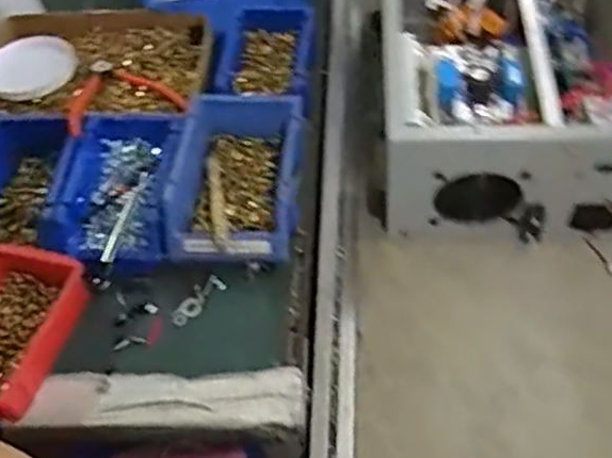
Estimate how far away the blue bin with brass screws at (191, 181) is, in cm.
77.0
